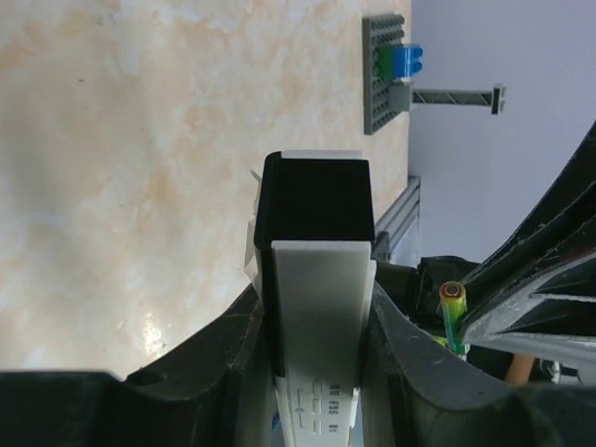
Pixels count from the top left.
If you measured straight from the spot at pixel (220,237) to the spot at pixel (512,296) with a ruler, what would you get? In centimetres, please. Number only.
19.6
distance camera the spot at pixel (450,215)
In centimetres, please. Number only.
85.6
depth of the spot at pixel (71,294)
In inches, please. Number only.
9.0
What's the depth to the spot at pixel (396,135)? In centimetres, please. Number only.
69.7
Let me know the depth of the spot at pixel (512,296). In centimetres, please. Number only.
20.1
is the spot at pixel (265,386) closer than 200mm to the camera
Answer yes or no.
Yes
